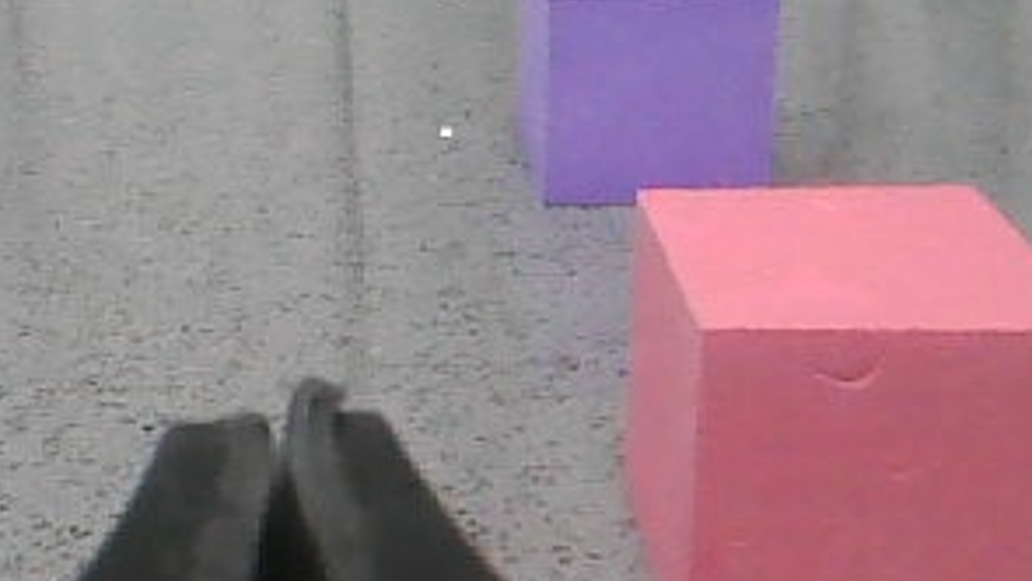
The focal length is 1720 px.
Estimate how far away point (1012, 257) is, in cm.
27.7
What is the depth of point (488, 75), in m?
0.591
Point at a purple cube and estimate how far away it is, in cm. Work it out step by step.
Pixel: (645, 43)
Edge pixels: (522, 73), (774, 73)
Size in pixels = 774 - 522 = 252 px
True size ≈ 6.5 cm
Distance from the camera = focal length * true size / size in pixels = 1720 * 6.5 / 252 = 44.4 cm
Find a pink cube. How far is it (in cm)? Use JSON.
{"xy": [872, 376], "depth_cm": 25.7}
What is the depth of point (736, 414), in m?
0.261
